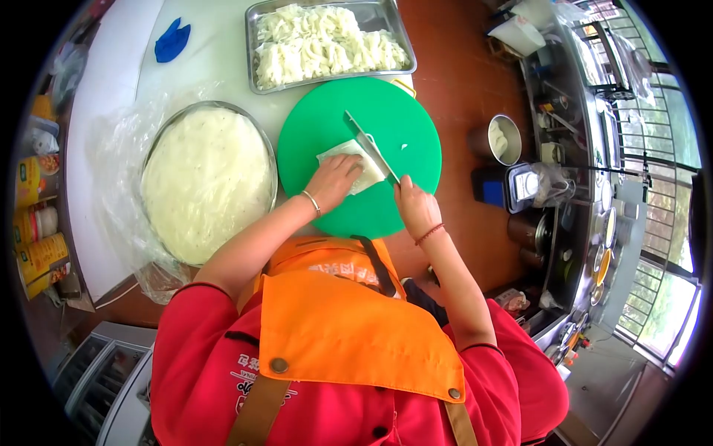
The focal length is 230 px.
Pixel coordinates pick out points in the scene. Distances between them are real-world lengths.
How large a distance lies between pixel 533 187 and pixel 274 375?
1671mm

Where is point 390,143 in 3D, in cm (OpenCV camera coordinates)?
(7.8, -20.1, 53.6)

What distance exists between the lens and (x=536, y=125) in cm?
139.6

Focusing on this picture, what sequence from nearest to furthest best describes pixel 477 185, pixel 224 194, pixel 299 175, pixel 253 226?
pixel 253 226 < pixel 224 194 < pixel 299 175 < pixel 477 185

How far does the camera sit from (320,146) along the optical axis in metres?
0.51

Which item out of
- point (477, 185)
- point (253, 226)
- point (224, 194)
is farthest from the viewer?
point (477, 185)

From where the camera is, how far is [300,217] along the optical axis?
1.366ft

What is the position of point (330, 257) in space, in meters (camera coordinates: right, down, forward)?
(-0.051, 0.057, 0.409)

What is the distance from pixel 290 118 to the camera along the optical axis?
0.48 metres

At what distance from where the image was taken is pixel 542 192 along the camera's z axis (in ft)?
4.18

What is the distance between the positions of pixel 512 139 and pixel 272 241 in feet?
5.45

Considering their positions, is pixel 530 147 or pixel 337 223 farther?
pixel 530 147

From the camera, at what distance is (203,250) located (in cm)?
44.3

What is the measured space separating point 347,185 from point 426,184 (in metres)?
0.23

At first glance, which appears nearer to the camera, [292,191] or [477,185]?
[292,191]

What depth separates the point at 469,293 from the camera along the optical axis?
1.165ft

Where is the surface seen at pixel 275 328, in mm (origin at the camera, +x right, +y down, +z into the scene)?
(-73, 91, 176)

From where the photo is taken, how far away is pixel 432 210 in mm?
429

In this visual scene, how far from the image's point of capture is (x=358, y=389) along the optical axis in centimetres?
16.2

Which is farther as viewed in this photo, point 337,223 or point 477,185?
point 477,185

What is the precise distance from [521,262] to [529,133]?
3.848ft

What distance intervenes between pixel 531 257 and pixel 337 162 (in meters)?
1.95

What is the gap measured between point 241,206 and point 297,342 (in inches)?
15.28
